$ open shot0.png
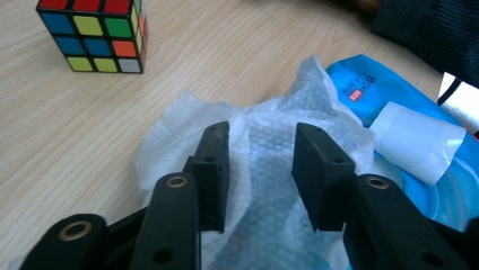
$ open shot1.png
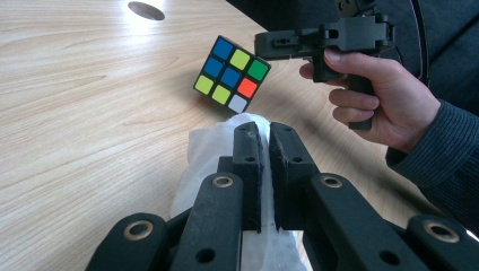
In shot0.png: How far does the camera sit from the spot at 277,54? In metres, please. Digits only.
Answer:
0.25
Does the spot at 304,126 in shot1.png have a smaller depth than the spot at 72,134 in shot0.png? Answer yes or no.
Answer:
No
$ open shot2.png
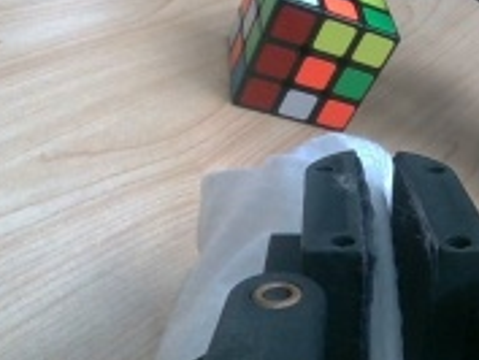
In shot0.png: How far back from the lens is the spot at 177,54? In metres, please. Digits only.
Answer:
0.23
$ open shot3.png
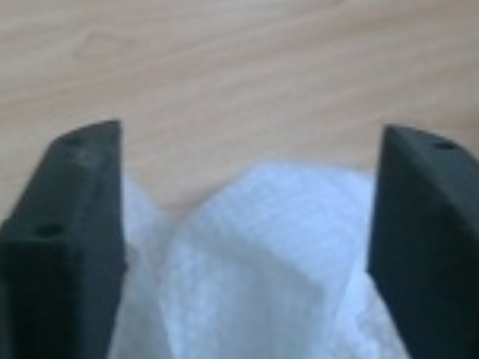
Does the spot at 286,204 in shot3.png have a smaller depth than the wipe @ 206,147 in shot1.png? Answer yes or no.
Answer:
No
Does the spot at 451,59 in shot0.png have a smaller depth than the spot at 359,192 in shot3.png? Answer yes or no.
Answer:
No
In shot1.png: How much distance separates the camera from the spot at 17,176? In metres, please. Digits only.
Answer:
0.14
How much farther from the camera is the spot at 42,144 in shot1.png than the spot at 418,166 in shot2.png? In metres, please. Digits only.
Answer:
0.06
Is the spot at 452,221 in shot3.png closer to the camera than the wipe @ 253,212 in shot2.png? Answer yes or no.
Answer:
Yes
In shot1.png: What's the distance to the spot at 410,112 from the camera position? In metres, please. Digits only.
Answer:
0.25
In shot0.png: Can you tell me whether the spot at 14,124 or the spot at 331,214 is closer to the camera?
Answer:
spot at 331,214
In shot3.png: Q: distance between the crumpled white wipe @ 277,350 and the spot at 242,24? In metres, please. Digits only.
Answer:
0.12
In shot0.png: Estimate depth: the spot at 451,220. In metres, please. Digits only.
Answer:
0.12
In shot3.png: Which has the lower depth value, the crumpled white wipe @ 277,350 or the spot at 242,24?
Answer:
crumpled white wipe @ 277,350
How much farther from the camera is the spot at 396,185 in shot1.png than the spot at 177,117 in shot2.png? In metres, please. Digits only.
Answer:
0.07
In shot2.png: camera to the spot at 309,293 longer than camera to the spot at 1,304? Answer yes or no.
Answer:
No
